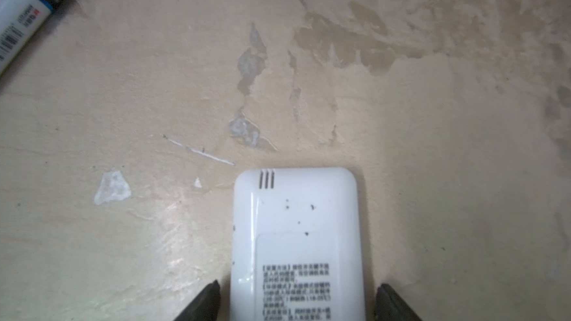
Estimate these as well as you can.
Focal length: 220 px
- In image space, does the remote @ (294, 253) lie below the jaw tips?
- No.
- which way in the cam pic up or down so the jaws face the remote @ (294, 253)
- Go up.
